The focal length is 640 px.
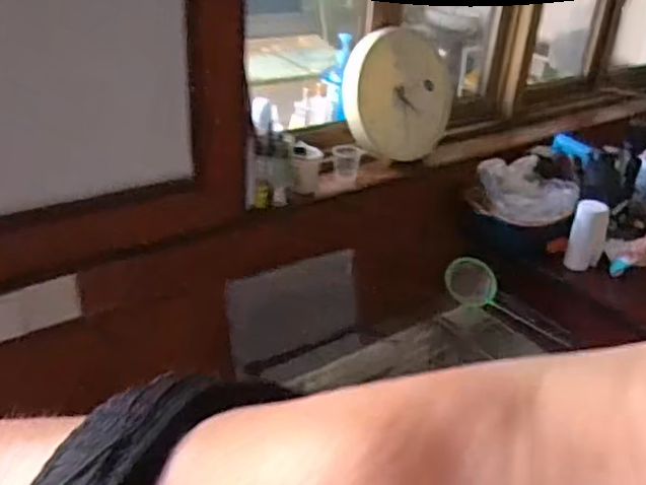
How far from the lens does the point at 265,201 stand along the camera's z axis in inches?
51.01

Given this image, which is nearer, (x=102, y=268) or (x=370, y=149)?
(x=102, y=268)

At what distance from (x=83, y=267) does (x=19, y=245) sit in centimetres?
12.6

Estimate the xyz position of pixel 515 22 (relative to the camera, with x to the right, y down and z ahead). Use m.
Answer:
(0.505, -0.576, 1.665)

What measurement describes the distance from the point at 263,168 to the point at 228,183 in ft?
0.27

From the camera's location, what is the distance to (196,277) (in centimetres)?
126.8

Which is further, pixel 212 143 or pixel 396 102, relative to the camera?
pixel 396 102

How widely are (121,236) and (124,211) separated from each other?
0.156 feet

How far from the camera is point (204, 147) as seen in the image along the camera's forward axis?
3.821 ft

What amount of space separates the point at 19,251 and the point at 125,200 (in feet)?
0.64

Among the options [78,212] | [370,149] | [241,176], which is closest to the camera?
[78,212]

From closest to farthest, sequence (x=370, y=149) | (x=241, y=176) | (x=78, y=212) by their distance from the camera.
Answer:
(x=78, y=212) < (x=241, y=176) < (x=370, y=149)

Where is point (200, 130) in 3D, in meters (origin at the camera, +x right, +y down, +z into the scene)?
(-0.221, -0.202, 1.147)

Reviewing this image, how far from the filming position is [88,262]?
111.8 cm

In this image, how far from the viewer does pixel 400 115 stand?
1.50m

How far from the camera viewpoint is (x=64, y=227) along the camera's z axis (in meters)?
1.07

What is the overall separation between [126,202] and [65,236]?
11.9cm

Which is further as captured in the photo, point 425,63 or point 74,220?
point 425,63

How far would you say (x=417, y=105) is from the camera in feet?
5.04

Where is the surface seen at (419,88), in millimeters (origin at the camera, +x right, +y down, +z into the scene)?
(233, -372, 1537)

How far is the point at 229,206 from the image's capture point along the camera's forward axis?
124.9 centimetres

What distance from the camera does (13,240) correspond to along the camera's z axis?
3.274 ft

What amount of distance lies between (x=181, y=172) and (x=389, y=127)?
55.2 centimetres
